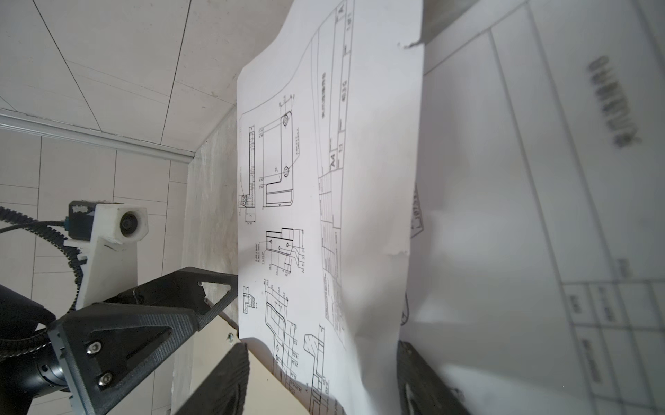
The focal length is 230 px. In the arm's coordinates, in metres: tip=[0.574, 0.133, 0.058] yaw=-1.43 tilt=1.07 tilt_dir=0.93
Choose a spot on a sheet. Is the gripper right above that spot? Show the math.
Sheet: pixel (329, 90)
Spot straight below the gripper: (367, 341)
Error right in the image ≈ 0.002 m
Error up in the image ≈ 0.116 m
Image right, in the arm's axes = (cos(yaw), sin(yaw)) = (cos(-1.43), sin(-1.43)) = (0.140, -0.990)
Image up, in the arm's axes = (-sin(yaw), cos(yaw)) = (0.990, 0.140)
Move = error right × image right + error up × image up = 0.002 × (0.140, -0.990) + 0.116 × (0.990, 0.140) = (0.115, 0.014) m
Target = tip + move = (0.574, 0.133) + (0.115, 0.014) = (0.689, 0.147) m
Length of the move = √(0.115² + 0.014²) = 0.116 m
Lined up (within 0.02 m)? 0.116 ≥ 0.02, so no
